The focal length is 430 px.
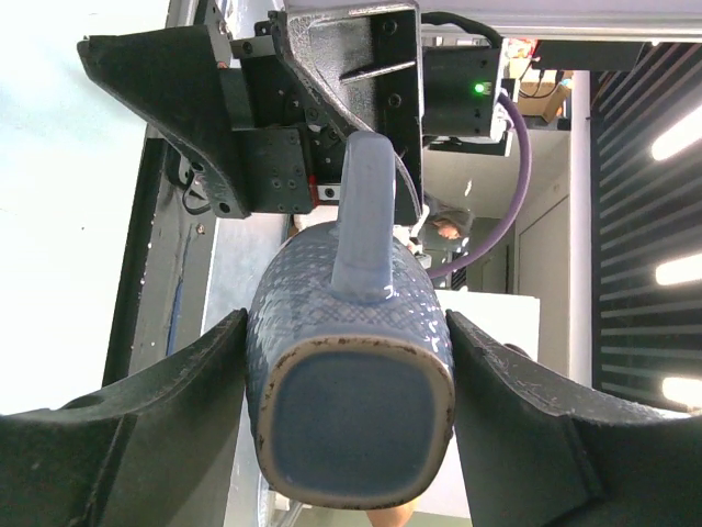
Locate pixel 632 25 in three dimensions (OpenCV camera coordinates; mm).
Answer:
(425, -368, 649)

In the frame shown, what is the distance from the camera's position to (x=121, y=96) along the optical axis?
0.165 m

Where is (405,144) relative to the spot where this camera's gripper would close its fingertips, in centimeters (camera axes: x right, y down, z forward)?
(2.6, -7.5, 5.2)

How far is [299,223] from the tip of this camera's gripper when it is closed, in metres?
0.689

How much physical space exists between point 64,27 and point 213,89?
139 millimetres

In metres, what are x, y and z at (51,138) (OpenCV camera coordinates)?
(-0.188, -0.079, 0.263)

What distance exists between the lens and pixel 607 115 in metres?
3.898

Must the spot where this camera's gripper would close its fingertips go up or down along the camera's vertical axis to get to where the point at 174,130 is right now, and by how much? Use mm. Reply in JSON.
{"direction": "up", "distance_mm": 79}

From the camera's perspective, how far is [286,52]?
12.9 centimetres

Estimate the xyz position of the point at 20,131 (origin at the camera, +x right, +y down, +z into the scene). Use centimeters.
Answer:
(-19.1, -7.7, 24.2)

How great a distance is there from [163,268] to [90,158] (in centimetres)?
12.6

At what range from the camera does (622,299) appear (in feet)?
11.425

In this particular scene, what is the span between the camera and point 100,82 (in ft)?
0.516

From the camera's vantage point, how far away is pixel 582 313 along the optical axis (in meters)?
3.831

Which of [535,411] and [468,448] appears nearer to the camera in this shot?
[535,411]

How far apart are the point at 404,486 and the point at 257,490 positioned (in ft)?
2.416

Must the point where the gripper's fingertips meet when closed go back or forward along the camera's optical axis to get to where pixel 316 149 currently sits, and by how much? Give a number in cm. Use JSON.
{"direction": "forward", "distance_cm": 9.3}

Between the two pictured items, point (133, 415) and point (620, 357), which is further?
point (620, 357)

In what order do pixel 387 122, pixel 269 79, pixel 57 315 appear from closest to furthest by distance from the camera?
pixel 387 122 < pixel 269 79 < pixel 57 315

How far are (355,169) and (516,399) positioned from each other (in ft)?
0.209

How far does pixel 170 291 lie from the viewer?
16.13 inches

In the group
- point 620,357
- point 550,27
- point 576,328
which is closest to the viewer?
point 550,27

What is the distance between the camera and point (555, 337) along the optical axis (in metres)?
4.194

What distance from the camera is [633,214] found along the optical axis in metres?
3.448

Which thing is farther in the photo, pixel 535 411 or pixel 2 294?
pixel 2 294

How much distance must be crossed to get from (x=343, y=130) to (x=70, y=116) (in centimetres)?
21.6

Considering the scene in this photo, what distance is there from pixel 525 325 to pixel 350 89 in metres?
2.206
